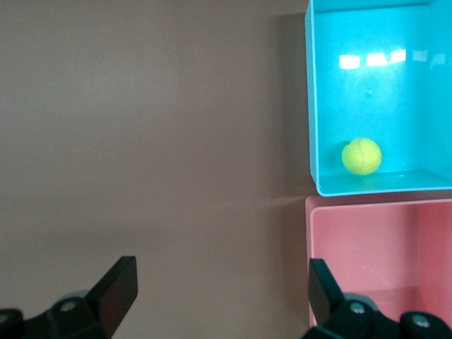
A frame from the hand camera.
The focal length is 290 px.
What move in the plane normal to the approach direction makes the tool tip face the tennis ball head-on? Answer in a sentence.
Correction is 0.213 m to the right and 0.026 m up.
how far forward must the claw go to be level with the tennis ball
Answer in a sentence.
The tennis ball is 0.338 m ahead.
